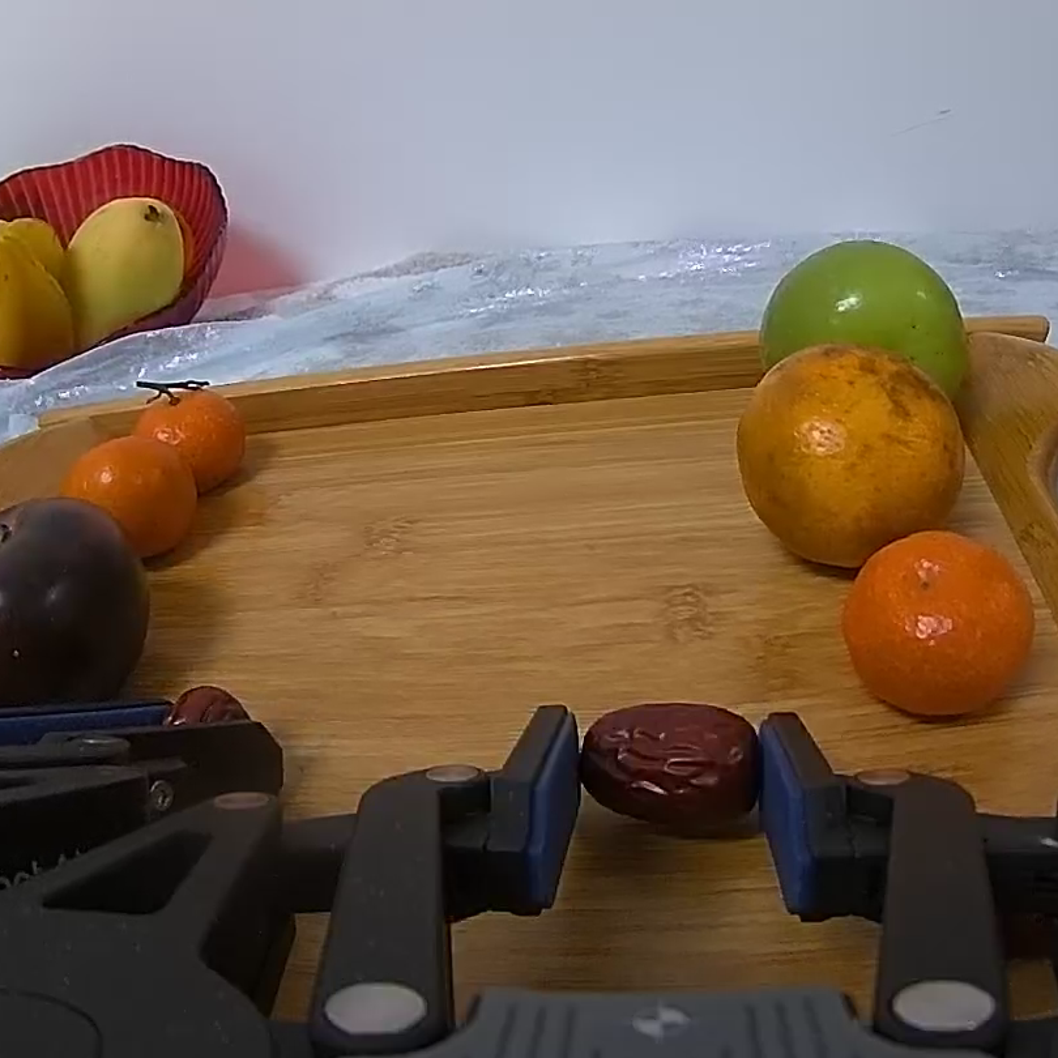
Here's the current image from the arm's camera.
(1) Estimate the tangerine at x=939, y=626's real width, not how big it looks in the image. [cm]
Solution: I'd estimate 3.6 centimetres.
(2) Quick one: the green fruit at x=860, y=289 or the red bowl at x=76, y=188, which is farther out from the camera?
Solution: The red bowl sits farther back.
